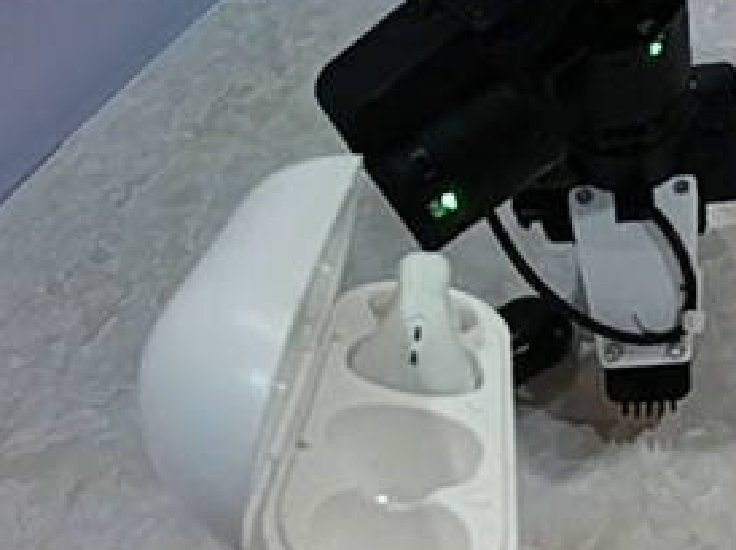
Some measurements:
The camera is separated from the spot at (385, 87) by 27 cm.
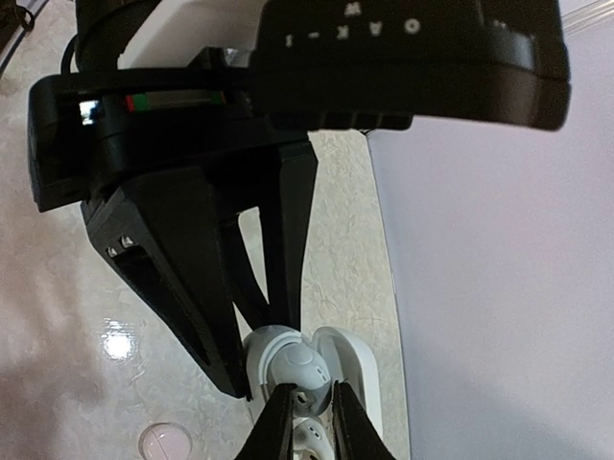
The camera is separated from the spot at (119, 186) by 7 cm.
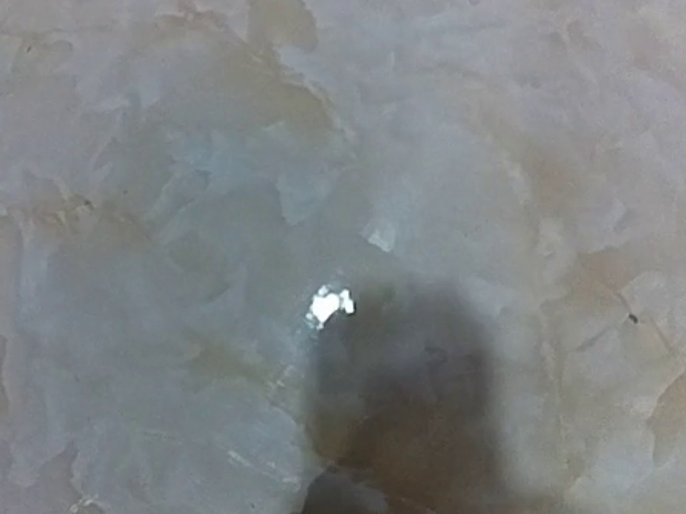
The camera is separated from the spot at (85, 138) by 12 cm.
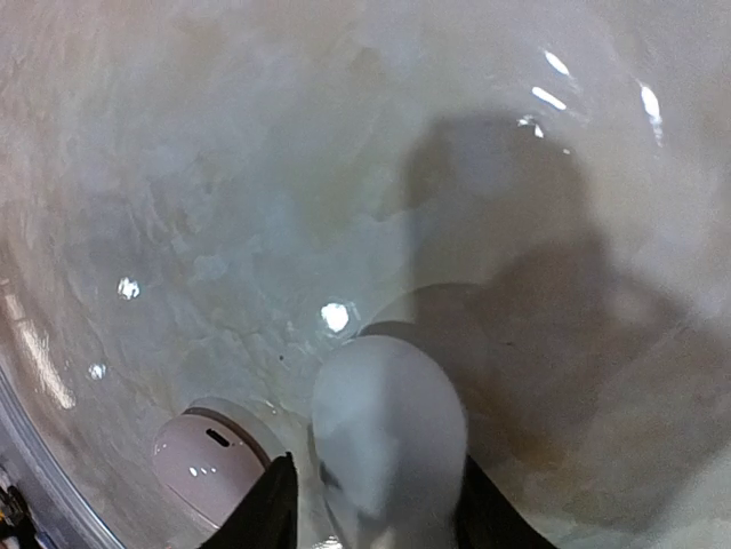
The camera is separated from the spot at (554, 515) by 9 cm.
